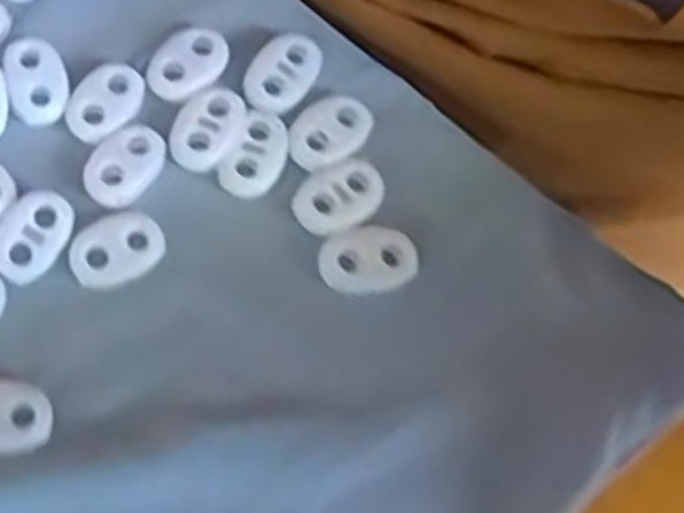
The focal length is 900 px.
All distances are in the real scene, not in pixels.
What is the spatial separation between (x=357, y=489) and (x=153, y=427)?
0.149ft

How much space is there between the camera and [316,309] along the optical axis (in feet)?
0.698

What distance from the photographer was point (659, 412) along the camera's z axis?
225mm

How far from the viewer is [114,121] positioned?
20.7cm

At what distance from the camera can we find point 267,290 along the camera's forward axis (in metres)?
0.211

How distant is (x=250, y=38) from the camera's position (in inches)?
8.86

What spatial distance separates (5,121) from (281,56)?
0.070 m

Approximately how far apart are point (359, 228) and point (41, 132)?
0.078 meters

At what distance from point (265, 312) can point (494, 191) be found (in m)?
0.064

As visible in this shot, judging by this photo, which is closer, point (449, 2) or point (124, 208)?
point (124, 208)

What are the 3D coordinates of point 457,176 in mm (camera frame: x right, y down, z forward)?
(25, -20, 232)

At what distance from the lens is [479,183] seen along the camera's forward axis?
23.4 centimetres

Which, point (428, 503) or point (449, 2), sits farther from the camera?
point (449, 2)

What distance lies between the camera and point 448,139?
9.20 inches

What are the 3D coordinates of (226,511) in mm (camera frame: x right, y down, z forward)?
(-25, 54, 195)

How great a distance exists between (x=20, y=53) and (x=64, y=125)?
0.070 feet

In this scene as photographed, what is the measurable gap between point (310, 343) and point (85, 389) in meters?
0.052

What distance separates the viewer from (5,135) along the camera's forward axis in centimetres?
20.0

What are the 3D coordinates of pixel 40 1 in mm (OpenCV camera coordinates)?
(-75, -65, 213)

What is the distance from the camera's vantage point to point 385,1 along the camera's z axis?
9.31 inches
